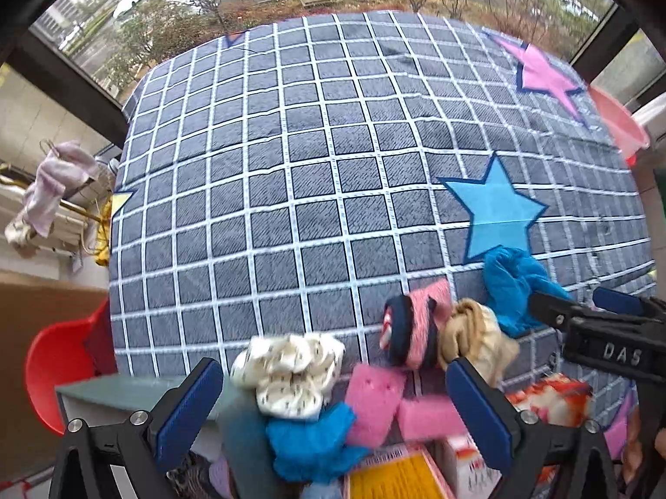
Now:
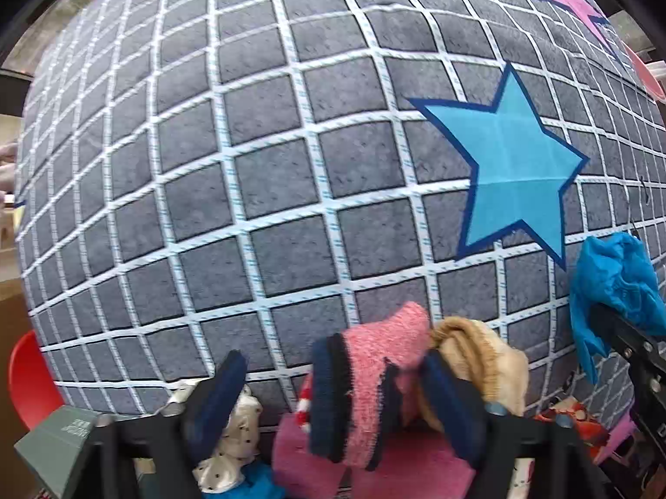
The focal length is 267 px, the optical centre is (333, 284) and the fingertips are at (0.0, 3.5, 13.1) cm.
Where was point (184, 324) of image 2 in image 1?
[296, 294]
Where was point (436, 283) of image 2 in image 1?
[452, 277]
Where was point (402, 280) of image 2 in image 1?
[433, 274]
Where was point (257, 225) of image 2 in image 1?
[355, 238]
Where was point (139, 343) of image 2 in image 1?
[249, 307]
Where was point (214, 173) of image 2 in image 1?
[331, 205]
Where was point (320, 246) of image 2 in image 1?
[390, 252]
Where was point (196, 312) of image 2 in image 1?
[307, 286]
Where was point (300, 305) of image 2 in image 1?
[376, 285]
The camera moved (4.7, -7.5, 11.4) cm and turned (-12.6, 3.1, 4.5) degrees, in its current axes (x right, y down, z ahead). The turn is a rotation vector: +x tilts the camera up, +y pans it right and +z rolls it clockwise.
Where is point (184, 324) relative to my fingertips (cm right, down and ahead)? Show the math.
In image 1: (296, 294)
Lens distortion: too large to triangulate
Estimated depth: about 16.5 cm
Right of the camera: about -10.4 cm
Down from the camera: about 2.8 cm
From the fingertips = (right, down, depth) - fingertips = (-10.4, 2.8, 16.5) - (0.0, 3.5, 13.1) = (-10.4, -0.7, 3.4) cm
Would closing now pinch that exact spot? no
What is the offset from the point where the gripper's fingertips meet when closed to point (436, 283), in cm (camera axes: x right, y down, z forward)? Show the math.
In image 1: (452, 277)
Lens distortion: small
Corrected for the turn = (452, 277) rotated by (12.6, -3.1, -4.5) degrees = (436, 209)
Parallax in y = 209 - 283 = -74 px
Pixels from centre = 209 - 284 = -75 px
Depth = (focal length * move down - pixels from centre * move ahead) / parallax = (267 * (-7.5) - (-75) * 11.4) / (-74) = (-2002.5 - (-855)) / (-74) = -1147.5 / (-74) = 15.5 cm
Right of the camera: about 6.2 cm
Down from the camera: about -0.1 cm
From the fingertips = (right, down, depth) - fingertips = (6.2, -0.1, 15.5) - (0.0, 3.5, 13.1) = (6.2, -3.6, 2.4) cm
Would closing now pinch that exact spot? no
